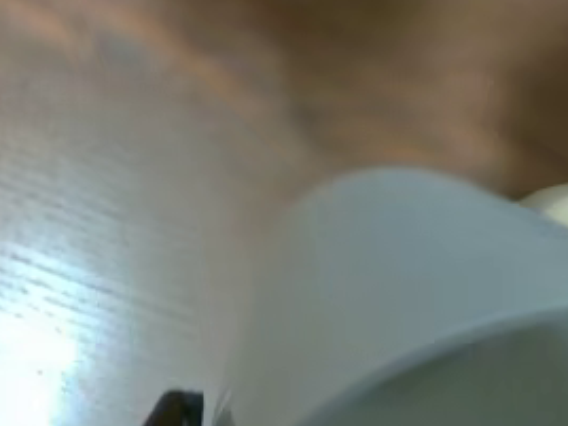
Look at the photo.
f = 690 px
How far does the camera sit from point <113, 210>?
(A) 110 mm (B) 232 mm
(B)

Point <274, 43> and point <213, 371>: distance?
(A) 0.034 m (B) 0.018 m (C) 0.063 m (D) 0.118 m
(D)

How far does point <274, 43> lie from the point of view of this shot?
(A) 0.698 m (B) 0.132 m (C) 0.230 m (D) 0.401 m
(C)

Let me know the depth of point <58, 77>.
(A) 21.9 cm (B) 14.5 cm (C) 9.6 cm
(A)

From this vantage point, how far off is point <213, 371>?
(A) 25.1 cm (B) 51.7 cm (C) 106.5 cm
(A)

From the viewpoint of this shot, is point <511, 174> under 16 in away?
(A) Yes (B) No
(A)

